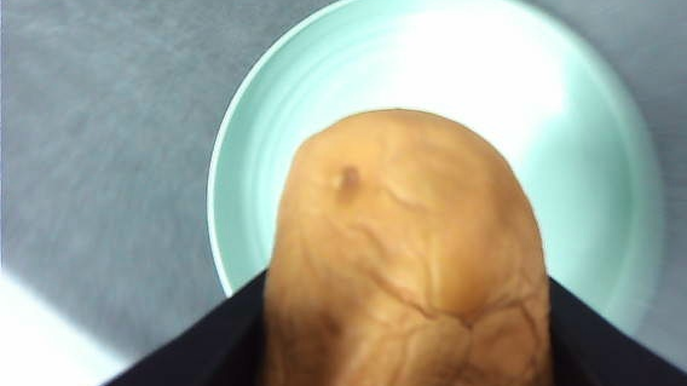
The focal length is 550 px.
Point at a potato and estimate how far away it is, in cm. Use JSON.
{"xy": [406, 311], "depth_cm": 7.9}
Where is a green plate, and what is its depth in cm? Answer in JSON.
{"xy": [472, 56], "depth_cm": 27.0}
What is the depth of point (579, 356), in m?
0.082
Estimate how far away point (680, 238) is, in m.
0.254
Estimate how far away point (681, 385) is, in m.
0.074
